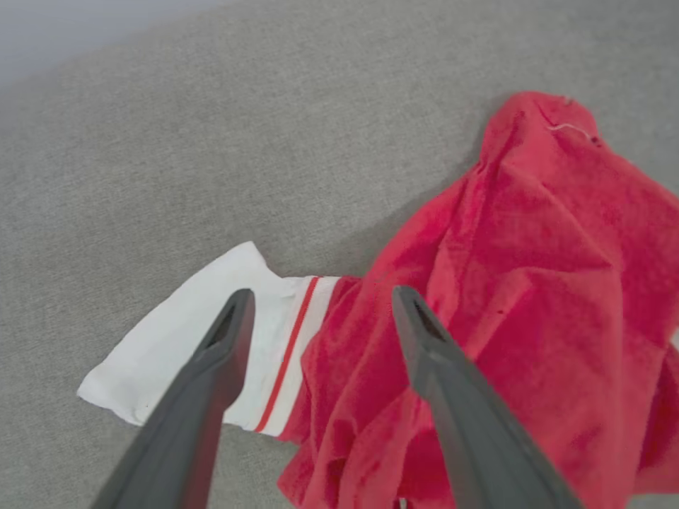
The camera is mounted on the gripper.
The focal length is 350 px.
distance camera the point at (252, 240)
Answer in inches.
8 in.
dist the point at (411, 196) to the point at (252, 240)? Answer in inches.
4 in.
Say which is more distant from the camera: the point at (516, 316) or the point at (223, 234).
The point at (223, 234).
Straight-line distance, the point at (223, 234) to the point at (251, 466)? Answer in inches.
5 in.
